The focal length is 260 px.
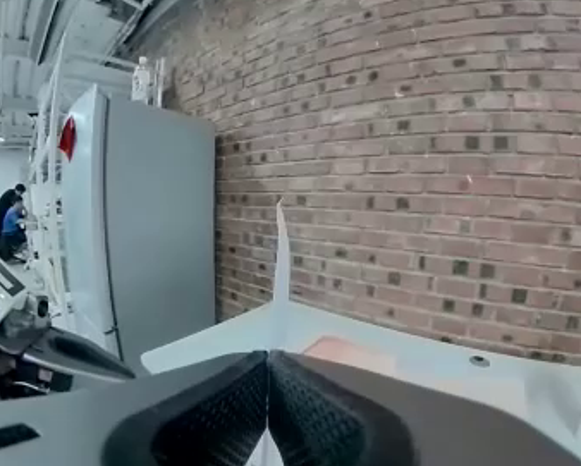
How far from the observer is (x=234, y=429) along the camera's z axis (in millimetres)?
83

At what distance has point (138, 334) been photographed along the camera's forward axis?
2.826 feet

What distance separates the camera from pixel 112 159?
28.93 inches

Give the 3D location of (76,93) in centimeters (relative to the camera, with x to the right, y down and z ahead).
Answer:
(-112.1, -73.7, 100.4)

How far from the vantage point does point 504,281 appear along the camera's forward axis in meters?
0.62

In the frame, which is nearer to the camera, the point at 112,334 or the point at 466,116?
the point at 466,116

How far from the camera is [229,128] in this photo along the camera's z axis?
1160mm

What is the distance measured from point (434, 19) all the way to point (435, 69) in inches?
7.15

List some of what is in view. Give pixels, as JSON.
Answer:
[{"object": "sheet", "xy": [279, 262]}]

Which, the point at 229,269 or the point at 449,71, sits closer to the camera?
the point at 449,71

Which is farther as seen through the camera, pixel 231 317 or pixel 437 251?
pixel 231 317

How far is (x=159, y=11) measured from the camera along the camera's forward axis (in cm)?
148.9

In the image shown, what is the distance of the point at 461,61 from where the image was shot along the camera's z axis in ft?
2.00

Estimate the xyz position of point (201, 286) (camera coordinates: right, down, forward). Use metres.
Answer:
(-0.405, 0.248, 1.137)

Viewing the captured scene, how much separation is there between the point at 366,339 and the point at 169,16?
7.583 ft

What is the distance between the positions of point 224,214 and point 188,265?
0.31m

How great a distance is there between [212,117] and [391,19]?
0.92 m

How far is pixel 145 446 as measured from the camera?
4.4 cm
